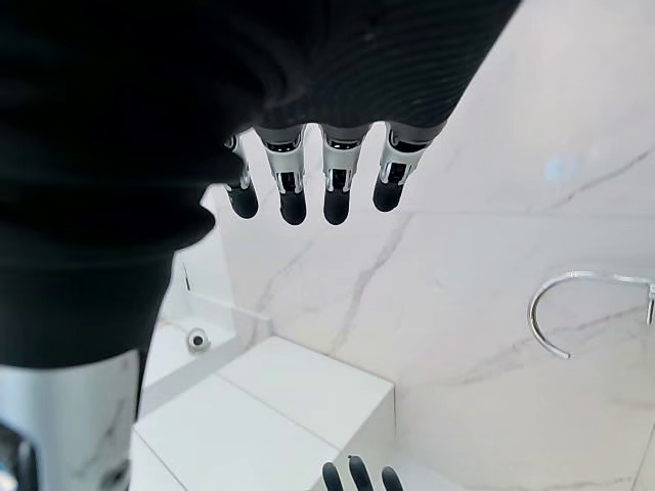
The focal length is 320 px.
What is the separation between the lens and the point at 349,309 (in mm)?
1196

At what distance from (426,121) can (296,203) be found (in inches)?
4.50

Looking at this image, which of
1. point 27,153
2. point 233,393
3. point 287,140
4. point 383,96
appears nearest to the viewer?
point 27,153

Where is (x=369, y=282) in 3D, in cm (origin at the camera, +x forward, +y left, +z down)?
(111.6, -20.6, 7.4)

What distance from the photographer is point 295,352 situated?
4.426ft

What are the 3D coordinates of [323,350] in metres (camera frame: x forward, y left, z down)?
(1.324, -0.054, 0.366)

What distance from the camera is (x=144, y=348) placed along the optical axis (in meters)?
0.061

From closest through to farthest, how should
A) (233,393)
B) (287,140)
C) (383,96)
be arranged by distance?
(383,96) < (287,140) < (233,393)

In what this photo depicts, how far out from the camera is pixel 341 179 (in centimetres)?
15.0

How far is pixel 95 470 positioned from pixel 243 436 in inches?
41.98

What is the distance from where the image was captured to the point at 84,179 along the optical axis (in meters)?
0.041

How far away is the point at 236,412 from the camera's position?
106.5 cm

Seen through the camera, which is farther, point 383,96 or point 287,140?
point 287,140

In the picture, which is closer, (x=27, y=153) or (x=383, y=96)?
(x=27, y=153)

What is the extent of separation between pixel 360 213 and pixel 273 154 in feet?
3.189

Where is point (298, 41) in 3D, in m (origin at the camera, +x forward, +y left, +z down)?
(0.048, 0.002, -0.033)

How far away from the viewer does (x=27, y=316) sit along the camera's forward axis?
0.047 metres

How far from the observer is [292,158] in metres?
0.127

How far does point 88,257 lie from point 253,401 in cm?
117.4

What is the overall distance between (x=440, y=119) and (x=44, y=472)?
0.349 ft

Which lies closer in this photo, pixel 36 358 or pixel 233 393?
pixel 36 358

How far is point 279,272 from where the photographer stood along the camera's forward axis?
1.359 m
